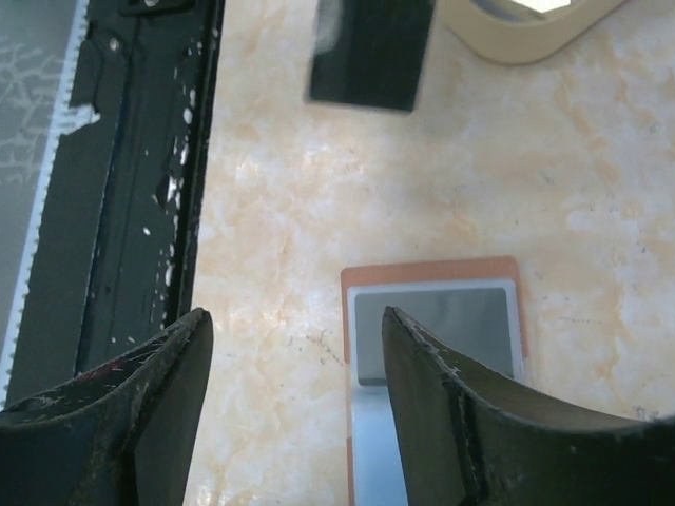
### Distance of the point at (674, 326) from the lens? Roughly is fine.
25 centimetres.

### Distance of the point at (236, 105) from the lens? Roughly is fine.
34 centimetres.

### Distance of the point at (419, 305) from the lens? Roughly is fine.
27 centimetres.

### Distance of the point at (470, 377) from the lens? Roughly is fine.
9 centimetres.

